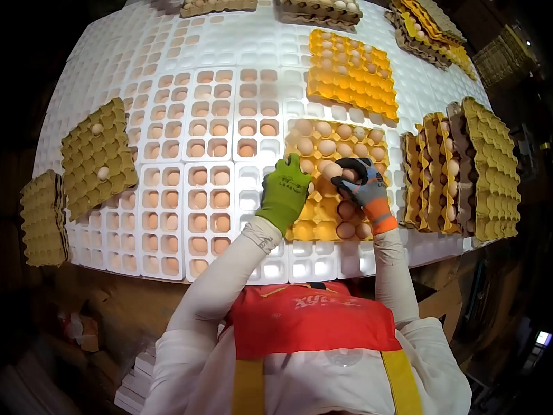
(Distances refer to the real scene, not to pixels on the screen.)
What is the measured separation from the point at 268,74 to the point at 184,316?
61.3cm

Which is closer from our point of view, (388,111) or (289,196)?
(289,196)

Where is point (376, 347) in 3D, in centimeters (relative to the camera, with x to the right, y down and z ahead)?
(12.6, 16.8, 19.5)

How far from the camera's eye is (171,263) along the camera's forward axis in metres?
0.48

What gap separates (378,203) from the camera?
0.35 metres

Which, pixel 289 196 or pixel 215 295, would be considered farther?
pixel 289 196

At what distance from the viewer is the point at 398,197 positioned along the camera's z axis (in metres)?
0.55

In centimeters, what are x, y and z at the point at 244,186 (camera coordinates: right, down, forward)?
(-7.5, -5.1, 49.9)

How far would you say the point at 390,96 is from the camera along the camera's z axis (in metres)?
0.53

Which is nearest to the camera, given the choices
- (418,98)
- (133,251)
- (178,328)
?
(178,328)

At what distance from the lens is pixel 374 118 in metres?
0.55

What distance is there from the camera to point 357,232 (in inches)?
18.95

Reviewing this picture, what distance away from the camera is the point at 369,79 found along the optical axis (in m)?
0.52

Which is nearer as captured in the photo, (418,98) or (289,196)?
(289,196)

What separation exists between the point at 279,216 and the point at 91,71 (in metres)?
0.92

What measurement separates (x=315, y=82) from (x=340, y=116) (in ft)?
0.55

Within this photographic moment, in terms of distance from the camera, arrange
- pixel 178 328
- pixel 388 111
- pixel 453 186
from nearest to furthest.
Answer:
pixel 178 328
pixel 453 186
pixel 388 111

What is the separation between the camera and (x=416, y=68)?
606mm

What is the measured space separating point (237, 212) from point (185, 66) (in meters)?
0.47

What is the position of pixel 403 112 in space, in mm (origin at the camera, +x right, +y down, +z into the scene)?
(444, -317, 576)

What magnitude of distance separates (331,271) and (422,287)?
1247 millimetres

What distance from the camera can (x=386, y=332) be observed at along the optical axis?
0.21 meters

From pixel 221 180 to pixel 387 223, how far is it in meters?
0.41
